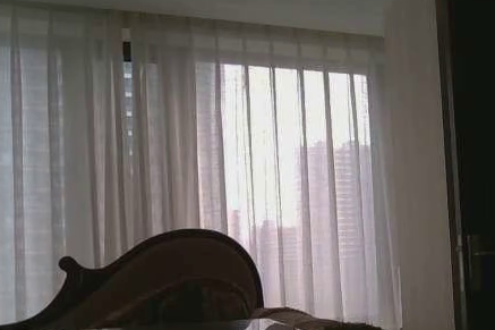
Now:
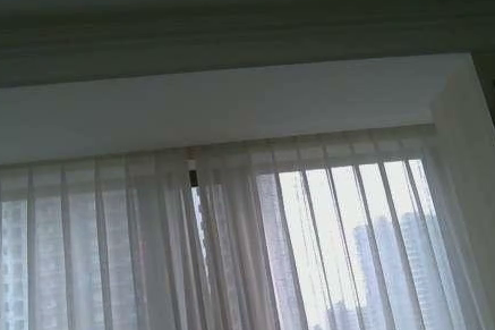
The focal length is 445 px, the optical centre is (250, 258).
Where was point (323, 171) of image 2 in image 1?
[266, 69]
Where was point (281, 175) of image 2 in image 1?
[222, 65]
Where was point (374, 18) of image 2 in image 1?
out of view
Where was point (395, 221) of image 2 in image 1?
[329, 134]
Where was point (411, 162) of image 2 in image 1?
[356, 77]
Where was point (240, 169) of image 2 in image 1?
[180, 50]
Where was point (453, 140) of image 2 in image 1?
[398, 55]
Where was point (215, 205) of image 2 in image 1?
[148, 86]
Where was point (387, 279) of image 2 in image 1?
[311, 190]
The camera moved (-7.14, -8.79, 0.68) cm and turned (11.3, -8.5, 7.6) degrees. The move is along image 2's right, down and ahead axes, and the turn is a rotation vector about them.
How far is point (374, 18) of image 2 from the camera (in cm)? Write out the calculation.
Match in image 1: out of view, so can't triangulate
Depth by eye ≈ 200.0 cm
